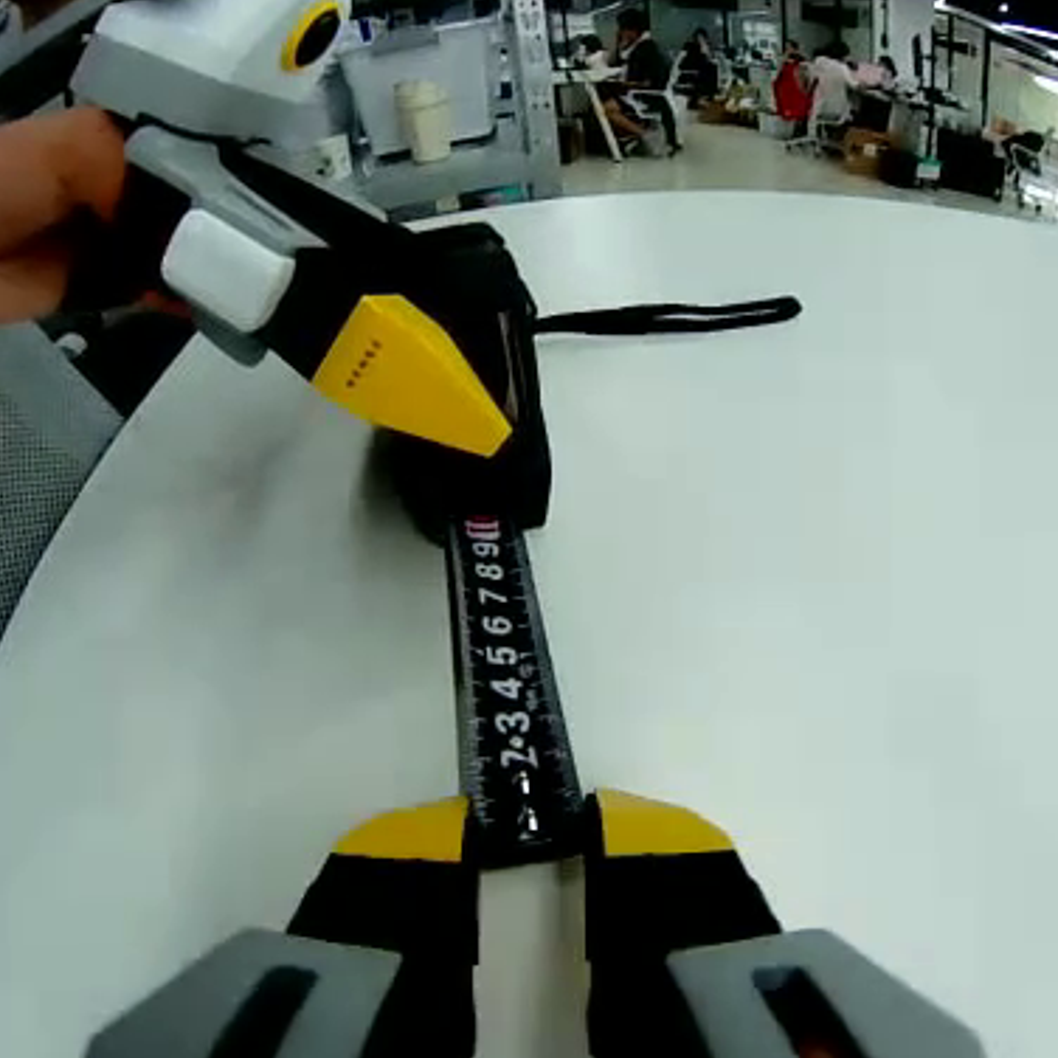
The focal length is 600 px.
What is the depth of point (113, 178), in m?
0.109
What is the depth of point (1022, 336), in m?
0.274
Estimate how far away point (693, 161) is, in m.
3.719
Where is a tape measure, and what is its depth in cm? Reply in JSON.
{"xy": [519, 775], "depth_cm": 11.6}
